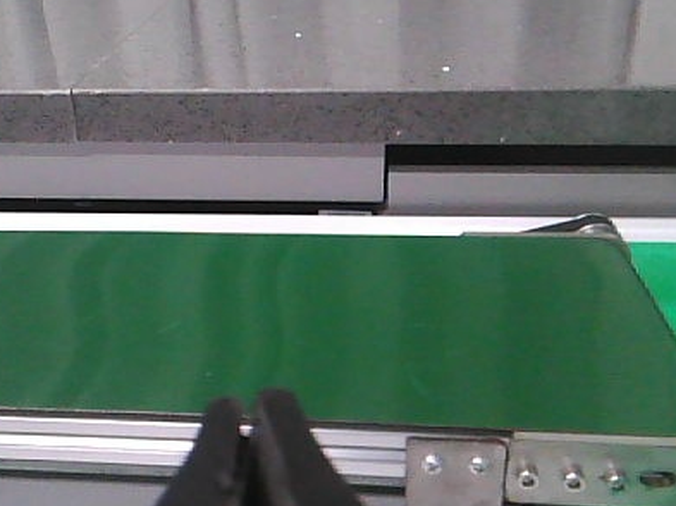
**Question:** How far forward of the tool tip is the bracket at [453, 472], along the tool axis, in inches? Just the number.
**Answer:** 5.6

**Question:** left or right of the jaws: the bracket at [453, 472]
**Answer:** right

